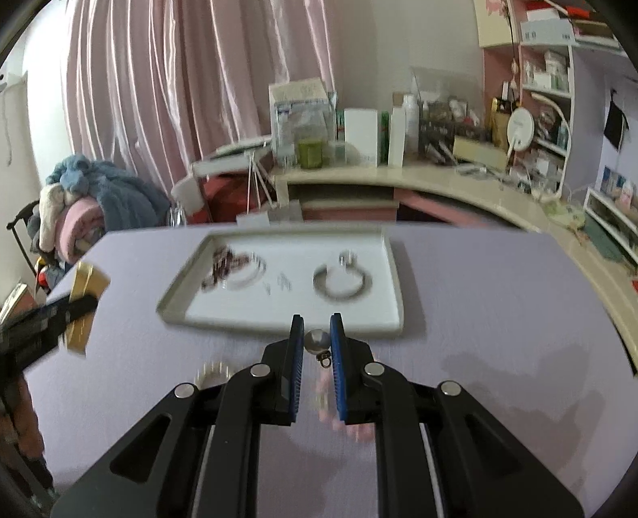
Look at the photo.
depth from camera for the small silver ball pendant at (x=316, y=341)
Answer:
Approximately 11.8 cm.
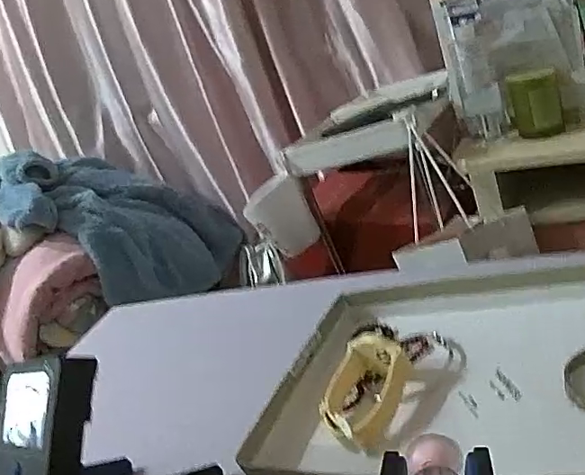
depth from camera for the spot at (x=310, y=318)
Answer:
Approximately 51.8 cm.
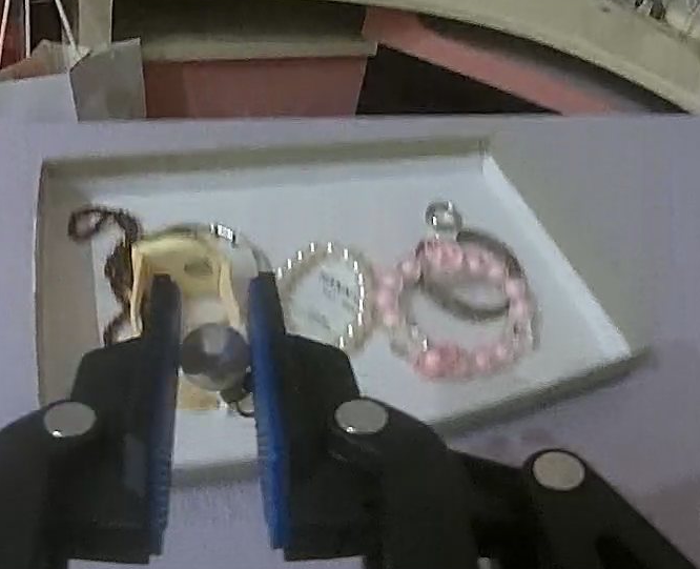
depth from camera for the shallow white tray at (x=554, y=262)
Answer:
Approximately 39.1 cm.
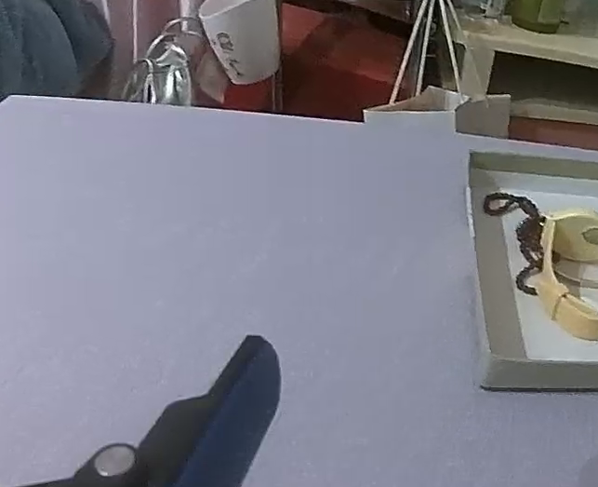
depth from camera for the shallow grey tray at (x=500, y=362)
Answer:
Approximately 24.8 cm.
